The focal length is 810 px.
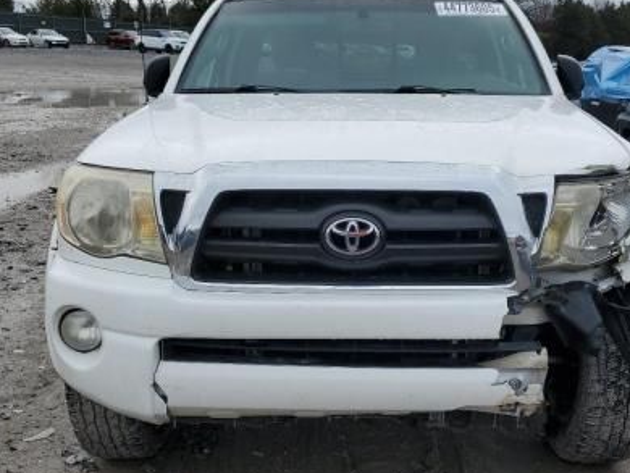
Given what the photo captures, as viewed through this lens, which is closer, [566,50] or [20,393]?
[20,393]

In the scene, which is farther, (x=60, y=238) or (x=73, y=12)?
(x=73, y=12)

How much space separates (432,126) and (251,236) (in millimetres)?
772

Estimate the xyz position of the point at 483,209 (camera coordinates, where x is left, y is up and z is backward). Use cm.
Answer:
(-50, 8, -238)

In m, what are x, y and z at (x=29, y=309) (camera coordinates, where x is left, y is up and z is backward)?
(1.73, -0.44, -5.01)

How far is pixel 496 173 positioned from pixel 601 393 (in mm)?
819

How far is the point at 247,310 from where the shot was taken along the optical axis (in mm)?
2334

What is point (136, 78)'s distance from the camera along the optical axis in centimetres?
3385

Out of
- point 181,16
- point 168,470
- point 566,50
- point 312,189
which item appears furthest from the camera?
point 181,16

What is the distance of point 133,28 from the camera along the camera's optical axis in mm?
67201

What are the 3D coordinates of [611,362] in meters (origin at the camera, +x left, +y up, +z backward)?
(-0.94, -0.40, -2.53)

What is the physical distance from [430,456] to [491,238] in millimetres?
1171

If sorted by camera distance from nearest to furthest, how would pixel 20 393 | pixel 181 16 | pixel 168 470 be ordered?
pixel 168 470 → pixel 20 393 → pixel 181 16

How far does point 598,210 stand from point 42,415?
2.51 metres

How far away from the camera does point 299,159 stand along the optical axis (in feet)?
7.96

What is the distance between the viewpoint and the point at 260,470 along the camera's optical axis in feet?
10.1

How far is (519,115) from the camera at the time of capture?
305cm

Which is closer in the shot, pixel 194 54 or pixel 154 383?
pixel 154 383

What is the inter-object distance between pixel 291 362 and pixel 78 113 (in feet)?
55.4

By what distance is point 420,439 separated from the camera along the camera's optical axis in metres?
3.30

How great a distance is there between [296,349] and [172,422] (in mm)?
487

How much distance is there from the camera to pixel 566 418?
2.73 metres

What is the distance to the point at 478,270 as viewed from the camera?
2.40 meters
